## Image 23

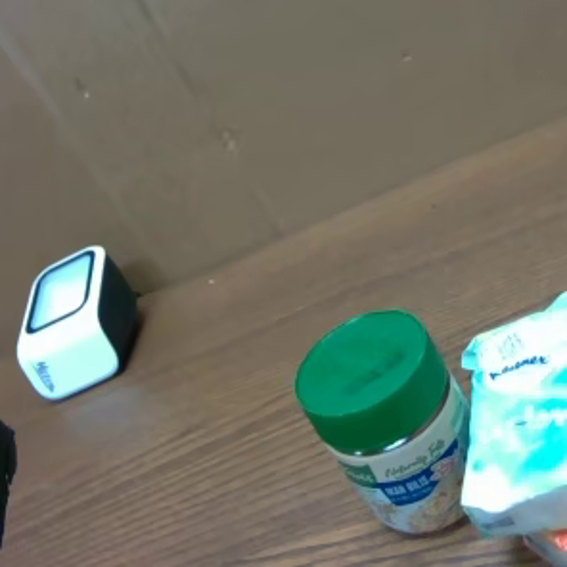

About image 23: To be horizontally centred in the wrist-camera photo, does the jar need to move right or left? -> left
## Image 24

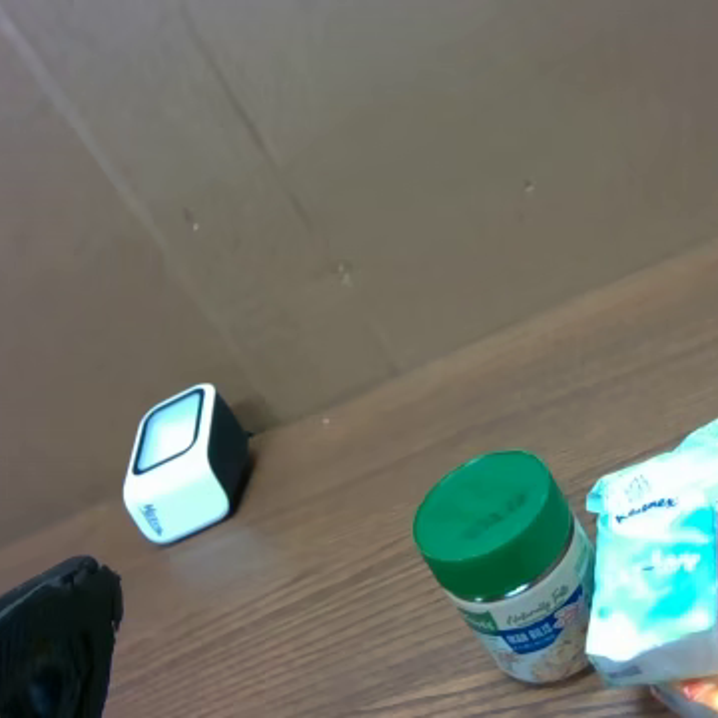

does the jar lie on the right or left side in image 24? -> right
